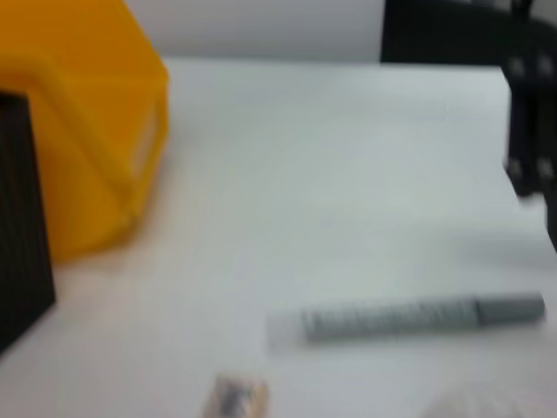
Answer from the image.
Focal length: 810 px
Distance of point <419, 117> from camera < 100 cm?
yes

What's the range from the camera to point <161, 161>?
about 54.0 cm

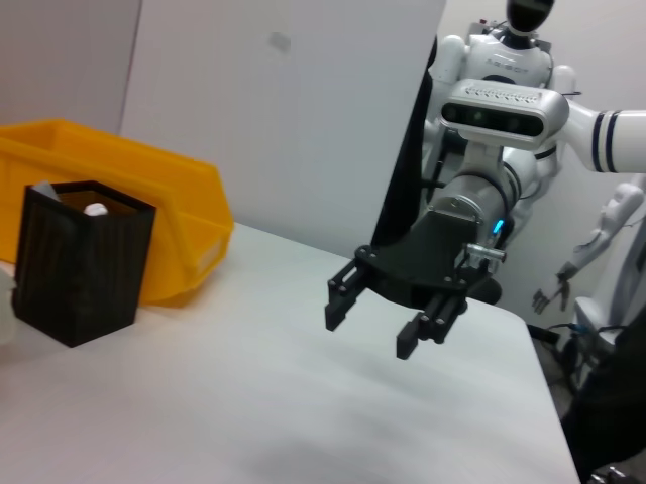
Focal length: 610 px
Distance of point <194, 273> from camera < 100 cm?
yes

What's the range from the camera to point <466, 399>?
about 57.5 cm

